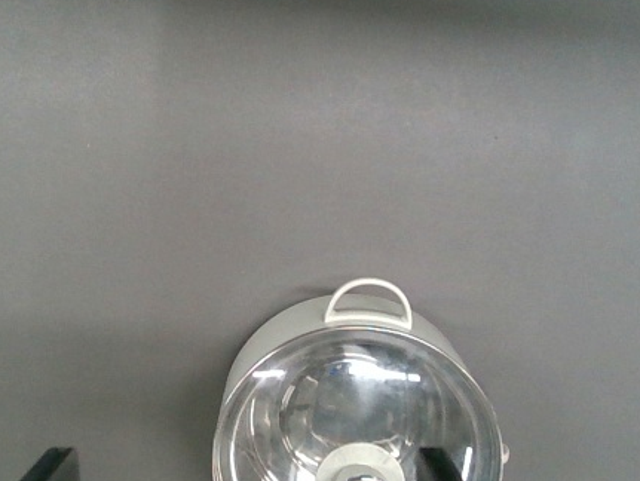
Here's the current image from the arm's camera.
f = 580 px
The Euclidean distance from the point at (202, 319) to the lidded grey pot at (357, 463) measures 23 cm.
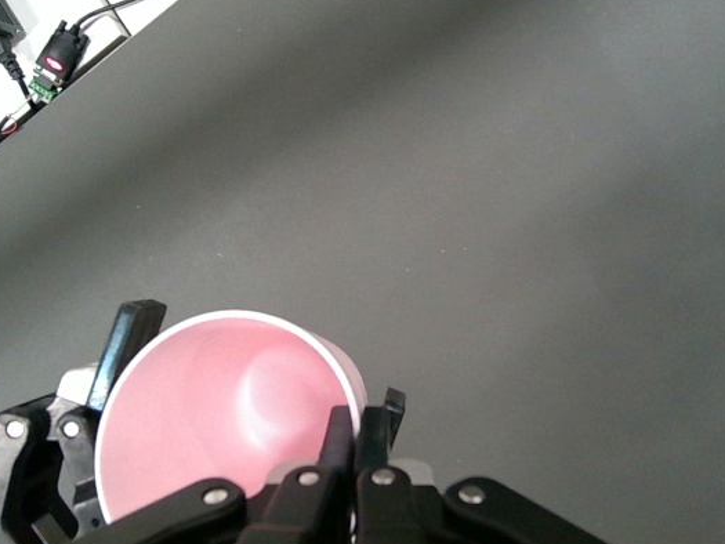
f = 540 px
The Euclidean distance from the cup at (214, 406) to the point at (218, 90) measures 45 cm.
